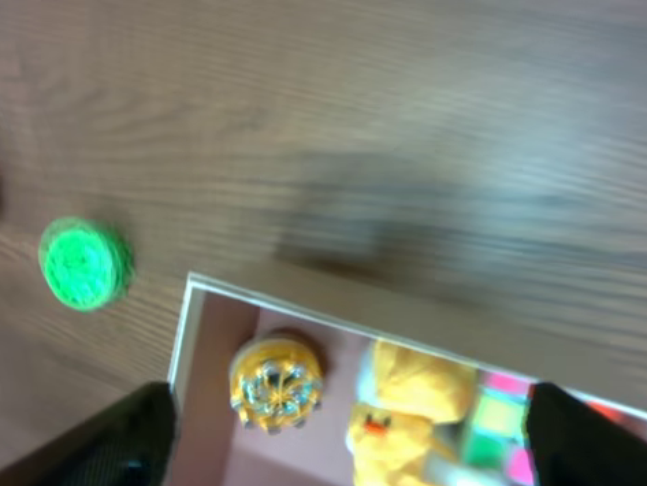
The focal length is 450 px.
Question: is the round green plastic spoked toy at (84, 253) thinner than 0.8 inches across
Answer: Nope.

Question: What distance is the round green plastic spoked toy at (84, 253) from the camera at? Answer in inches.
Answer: 11 inches or so.

